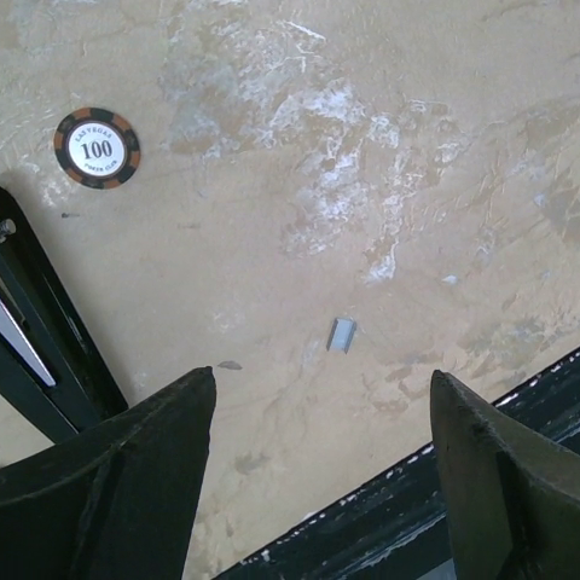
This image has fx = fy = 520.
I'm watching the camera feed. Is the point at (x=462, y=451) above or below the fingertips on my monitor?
Below.
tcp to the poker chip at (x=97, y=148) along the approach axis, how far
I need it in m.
0.148 m.
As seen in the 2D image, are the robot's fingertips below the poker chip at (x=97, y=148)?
Yes.
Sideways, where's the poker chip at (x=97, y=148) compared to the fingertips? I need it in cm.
Left by 11.9 cm.
